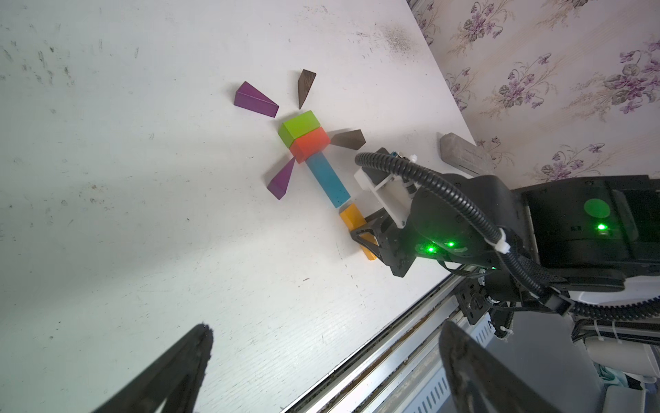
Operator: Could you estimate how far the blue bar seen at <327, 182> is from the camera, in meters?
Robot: 0.381 meters
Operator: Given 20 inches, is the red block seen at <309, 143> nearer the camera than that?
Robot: yep
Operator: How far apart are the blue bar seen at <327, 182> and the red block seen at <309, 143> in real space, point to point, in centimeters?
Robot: 6.6 centimeters
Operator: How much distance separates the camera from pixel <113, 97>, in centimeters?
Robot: 28.7 centimeters
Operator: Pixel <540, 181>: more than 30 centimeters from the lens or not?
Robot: yep
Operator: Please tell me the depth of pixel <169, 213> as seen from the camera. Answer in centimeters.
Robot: 28.0 centimeters
